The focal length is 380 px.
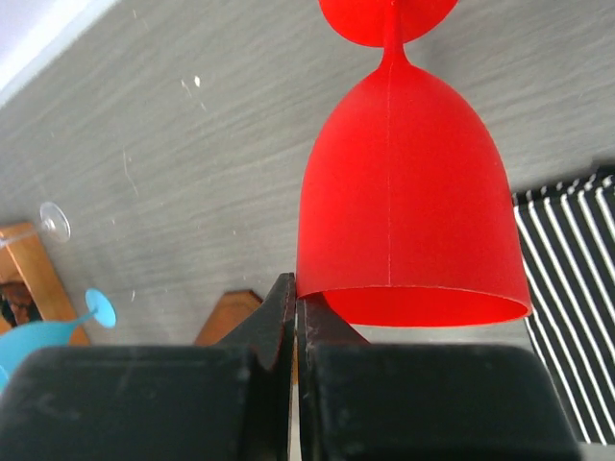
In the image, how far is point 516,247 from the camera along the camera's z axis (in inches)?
4.41

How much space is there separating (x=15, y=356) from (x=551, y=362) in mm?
622

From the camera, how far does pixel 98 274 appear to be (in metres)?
0.606

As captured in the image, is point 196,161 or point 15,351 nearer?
point 196,161

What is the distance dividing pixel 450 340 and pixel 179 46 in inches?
15.26

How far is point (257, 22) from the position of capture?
1.063 feet

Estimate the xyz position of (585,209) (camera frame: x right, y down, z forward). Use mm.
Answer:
(189, -17, 249)

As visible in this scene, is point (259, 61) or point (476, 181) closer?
point (476, 181)

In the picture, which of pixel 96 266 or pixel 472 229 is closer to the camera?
pixel 472 229

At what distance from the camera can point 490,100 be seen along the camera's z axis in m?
0.266

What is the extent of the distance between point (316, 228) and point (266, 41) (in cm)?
26.9

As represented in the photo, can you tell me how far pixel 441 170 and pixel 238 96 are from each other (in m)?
0.296

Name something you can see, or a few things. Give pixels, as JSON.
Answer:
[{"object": "red glass", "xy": [404, 192]}]

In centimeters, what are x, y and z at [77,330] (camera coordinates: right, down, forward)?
(-42.0, 17.9, 69.8)

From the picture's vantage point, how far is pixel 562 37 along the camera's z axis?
235 millimetres

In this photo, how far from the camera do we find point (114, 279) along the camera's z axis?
0.587 metres

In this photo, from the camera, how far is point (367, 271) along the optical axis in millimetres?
100

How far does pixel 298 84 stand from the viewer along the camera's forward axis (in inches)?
12.89
